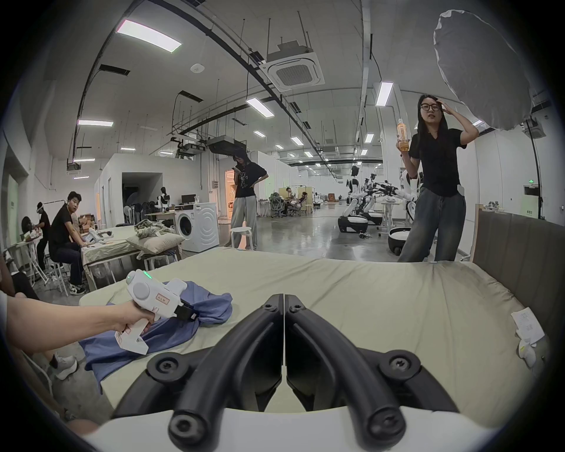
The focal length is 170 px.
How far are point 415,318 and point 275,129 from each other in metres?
9.045

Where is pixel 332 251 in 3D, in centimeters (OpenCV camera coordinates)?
(82.6, 41.5, 262.5)

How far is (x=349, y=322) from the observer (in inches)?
17.02

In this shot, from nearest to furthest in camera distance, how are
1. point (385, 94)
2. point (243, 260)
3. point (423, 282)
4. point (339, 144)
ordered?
point (423, 282), point (243, 260), point (385, 94), point (339, 144)

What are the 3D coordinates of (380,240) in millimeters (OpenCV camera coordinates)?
(1965, 279, 2959)

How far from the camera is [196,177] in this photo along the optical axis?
739.5 cm

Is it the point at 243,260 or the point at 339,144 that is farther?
the point at 339,144

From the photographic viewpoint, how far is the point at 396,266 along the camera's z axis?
793 millimetres

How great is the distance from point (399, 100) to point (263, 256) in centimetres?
732.9

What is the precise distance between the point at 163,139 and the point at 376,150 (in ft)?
34.333

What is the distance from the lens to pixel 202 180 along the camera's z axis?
7514 millimetres

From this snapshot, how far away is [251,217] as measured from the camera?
2552 millimetres

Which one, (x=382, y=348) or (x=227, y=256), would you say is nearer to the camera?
(x=382, y=348)

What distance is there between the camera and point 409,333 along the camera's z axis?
0.325 metres

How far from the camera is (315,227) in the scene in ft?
15.924

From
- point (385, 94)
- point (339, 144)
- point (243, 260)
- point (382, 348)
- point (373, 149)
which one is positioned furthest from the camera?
point (339, 144)

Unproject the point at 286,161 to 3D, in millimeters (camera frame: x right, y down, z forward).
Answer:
(224, -3396, 8354)

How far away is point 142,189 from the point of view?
604.1 centimetres

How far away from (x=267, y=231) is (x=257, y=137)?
592.4cm

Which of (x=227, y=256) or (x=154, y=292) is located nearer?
(x=154, y=292)

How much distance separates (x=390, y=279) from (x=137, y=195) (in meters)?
9.480

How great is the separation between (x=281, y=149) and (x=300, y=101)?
2861 millimetres

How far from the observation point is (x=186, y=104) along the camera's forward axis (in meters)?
5.210
